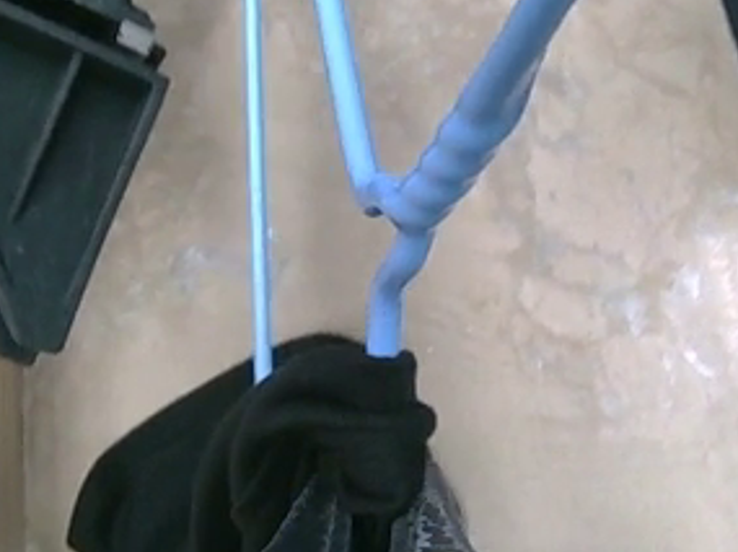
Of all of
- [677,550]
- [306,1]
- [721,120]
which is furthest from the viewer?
[306,1]

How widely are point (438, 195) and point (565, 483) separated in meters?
0.342

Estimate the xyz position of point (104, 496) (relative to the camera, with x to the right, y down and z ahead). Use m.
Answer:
(-0.110, 0.092, 0.426)

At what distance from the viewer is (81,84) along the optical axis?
0.281 meters

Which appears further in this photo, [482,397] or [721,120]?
[721,120]

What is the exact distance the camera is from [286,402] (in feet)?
0.417

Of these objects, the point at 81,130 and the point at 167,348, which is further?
the point at 167,348

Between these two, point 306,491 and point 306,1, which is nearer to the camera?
point 306,491

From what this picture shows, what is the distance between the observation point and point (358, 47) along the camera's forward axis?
1.700 ft

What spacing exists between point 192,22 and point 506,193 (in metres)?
0.189

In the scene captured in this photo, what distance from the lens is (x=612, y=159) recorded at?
1.573 ft

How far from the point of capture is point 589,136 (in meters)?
0.486

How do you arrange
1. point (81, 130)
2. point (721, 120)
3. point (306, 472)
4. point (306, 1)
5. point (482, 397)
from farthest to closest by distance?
point (306, 1), point (721, 120), point (482, 397), point (81, 130), point (306, 472)

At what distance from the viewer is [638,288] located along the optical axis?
452 millimetres

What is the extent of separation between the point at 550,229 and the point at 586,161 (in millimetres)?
40

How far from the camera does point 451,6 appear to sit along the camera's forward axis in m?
0.523

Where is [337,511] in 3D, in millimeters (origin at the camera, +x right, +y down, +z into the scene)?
(-4, 28, 121)

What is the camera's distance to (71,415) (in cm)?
45.4

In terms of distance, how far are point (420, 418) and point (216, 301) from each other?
0.355m

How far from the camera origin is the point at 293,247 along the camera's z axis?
476 mm

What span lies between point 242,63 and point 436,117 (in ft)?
0.341

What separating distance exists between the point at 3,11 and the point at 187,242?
0.224 meters

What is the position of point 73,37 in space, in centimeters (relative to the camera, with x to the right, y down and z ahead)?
(-7.6, -6.2, 27.0)
